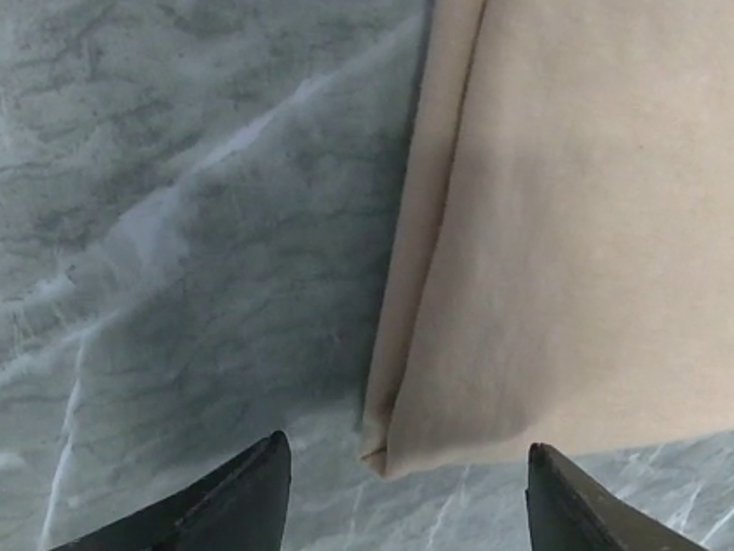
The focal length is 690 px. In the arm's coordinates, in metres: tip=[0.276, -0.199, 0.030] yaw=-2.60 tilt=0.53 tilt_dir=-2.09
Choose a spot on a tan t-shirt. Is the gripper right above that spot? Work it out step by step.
Tan t-shirt: at (698, 197)
Where the gripper would land: (384, 424)
Gap right in the picture ≈ 0.083 m
Gap up in the picture ≈ 0.041 m
Picture right, in the arm's axes = (cos(yaw), sin(yaw)) = (cos(-2.60), sin(-2.60)) = (-0.857, -0.516)
Picture up, in the arm's axes = (-sin(yaw), cos(yaw)) = (0.516, -0.857)
Move = gap right × picture right + gap up × picture up = 0.083 × (-0.857, -0.516) + 0.041 × (0.516, -0.857) = (-0.050, -0.078) m
New position = tip + move = (0.276, -0.199) + (-0.050, -0.078) = (0.226, -0.277) m
Length of the move = √((-0.050)² + (-0.078)²) = 0.093 m
Lined up (within 0.02 m)? 0.093 ≥ 0.02, so no
